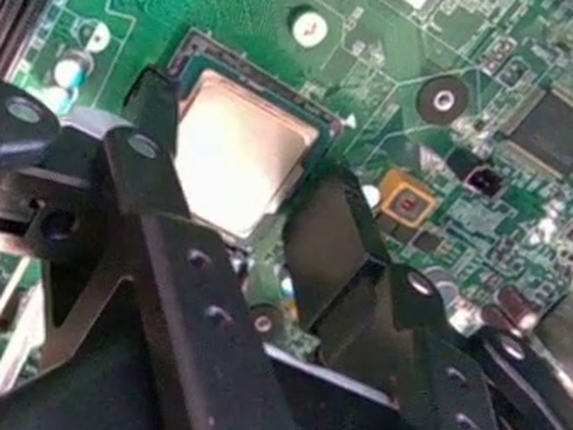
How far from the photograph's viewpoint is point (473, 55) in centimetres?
16.0

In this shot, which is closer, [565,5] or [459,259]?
[565,5]

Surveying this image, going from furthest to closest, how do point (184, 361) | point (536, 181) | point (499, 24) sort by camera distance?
1. point (536, 181)
2. point (499, 24)
3. point (184, 361)

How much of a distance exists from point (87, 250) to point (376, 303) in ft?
0.17

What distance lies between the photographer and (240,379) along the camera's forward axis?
74 mm

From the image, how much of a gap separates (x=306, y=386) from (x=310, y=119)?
8.1 cm

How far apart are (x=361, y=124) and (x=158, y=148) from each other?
6.7cm

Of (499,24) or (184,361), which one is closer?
(184,361)

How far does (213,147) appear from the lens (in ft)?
0.51

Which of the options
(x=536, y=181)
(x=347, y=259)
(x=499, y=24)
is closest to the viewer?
(x=347, y=259)

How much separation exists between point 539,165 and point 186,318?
126mm

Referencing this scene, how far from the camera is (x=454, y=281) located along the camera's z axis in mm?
189

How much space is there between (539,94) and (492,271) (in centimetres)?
5.0

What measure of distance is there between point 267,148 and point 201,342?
0.283ft

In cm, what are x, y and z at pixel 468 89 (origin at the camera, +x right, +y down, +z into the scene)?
(4.2, -3.0, 16.4)

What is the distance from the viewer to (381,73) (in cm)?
15.9

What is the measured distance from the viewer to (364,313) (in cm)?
12.6

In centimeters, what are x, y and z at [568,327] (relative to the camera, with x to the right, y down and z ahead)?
(7.4, 3.0, 19.1)

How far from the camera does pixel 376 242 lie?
5.39 inches

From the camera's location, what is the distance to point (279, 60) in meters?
0.15

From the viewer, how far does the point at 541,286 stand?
19.5cm

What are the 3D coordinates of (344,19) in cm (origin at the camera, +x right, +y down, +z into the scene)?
(1.3, -4.4, 15.2)
